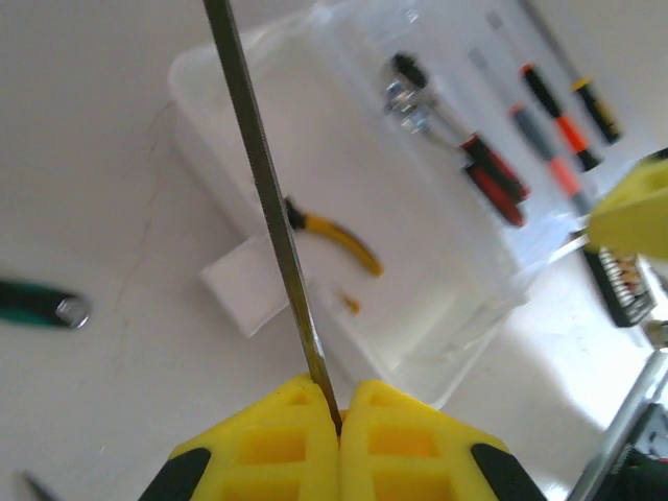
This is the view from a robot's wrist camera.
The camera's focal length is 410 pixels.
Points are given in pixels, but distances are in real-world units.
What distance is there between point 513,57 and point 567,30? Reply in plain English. Point 513,57 and point 567,30 are 3.0 in apart.
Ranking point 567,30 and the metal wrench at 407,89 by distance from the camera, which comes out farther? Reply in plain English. Of point 567,30 and the metal wrench at 407,89, the one with the larger depth is point 567,30.
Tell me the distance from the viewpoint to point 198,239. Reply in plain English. Looking through the camera, point 198,239 is about 11.3 in away.
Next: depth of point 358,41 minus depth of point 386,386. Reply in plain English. Measured from the camera, point 358,41 sits behind point 386,386 by 7.4 in.
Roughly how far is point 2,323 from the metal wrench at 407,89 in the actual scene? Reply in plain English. The distance from point 2,323 to the metal wrench at 407,89 is 11.4 in.
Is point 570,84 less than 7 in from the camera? no
